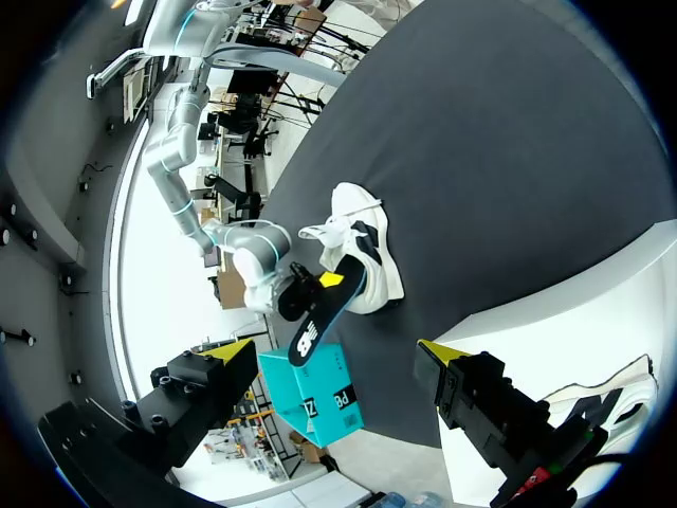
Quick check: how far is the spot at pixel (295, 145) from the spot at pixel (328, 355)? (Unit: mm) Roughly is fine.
approx 2507 mm
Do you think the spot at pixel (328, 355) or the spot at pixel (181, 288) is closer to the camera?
The spot at pixel (328, 355), it seems.
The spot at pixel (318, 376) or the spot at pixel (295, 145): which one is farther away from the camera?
The spot at pixel (295, 145) lies farther out.
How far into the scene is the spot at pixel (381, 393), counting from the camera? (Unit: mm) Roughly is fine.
Looks like 480 mm.
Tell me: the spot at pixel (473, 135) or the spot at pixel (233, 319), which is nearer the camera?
The spot at pixel (473, 135) sits closer.
